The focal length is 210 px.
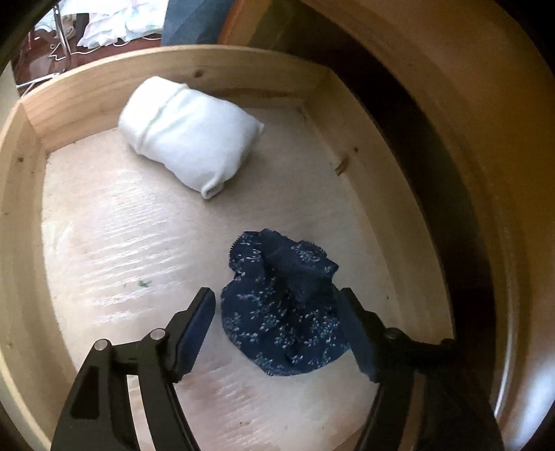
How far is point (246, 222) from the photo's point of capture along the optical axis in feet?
0.494

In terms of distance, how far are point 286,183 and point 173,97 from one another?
11.2cm

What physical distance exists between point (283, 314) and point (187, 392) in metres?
0.083

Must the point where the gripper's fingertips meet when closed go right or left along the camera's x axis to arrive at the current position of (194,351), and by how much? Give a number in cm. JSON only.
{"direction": "left", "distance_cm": 3.7}

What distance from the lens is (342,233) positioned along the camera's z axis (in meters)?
0.186

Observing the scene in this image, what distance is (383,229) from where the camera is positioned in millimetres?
167

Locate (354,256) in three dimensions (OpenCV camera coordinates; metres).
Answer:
(0.071, 0.019, 0.184)

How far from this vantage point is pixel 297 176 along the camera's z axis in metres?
0.182

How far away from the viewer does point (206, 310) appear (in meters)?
0.097

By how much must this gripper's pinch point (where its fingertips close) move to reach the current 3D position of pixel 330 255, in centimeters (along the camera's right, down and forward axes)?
(4.4, -2.0, 4.3)

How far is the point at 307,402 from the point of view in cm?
12.7

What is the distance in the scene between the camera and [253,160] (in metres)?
0.167

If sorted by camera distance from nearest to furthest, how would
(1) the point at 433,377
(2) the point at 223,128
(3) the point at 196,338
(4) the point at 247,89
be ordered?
(1) the point at 433,377
(3) the point at 196,338
(2) the point at 223,128
(4) the point at 247,89

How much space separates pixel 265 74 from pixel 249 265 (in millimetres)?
158

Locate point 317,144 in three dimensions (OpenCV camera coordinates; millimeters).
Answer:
(42, -93, 202)

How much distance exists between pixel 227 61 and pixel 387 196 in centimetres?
16.6

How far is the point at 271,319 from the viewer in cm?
10.7

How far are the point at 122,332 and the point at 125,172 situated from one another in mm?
108

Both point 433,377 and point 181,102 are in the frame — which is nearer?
point 433,377

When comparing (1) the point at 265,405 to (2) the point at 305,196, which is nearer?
(1) the point at 265,405

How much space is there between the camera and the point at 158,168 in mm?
132

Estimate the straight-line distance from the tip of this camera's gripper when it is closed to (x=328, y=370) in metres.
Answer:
0.083

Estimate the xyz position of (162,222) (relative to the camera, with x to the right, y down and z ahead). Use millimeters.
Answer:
(-74, -8, 125)

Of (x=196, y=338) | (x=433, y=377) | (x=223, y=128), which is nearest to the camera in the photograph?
(x=433, y=377)

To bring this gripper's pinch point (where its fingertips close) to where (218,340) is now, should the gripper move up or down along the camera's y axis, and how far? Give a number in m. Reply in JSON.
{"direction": "down", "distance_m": 0.030}

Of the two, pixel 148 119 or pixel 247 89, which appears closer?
pixel 148 119

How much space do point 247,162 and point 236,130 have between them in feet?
0.152
